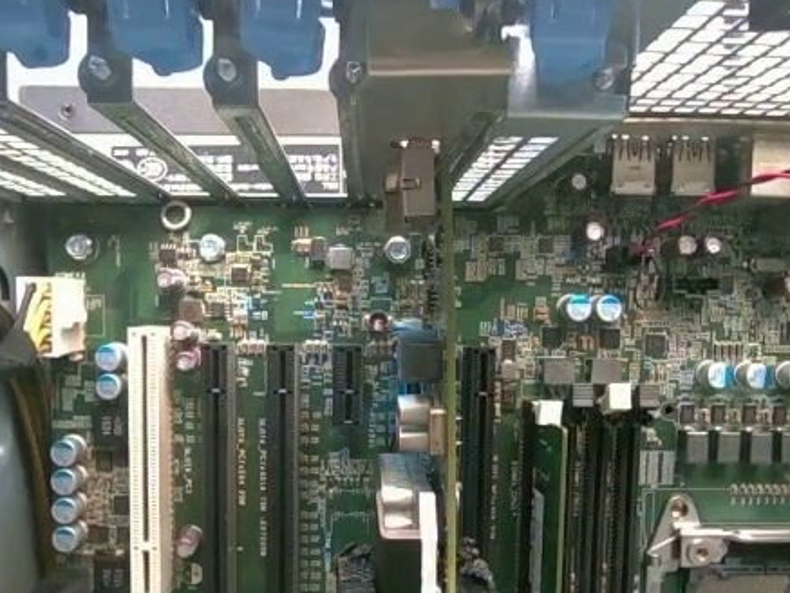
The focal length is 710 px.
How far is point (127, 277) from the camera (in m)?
0.224
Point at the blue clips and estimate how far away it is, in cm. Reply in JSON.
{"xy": [150, 8], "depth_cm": 9.9}
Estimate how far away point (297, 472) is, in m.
0.227
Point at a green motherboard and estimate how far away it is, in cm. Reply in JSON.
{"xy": [324, 279], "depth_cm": 22.5}
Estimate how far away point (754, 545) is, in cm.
23.0
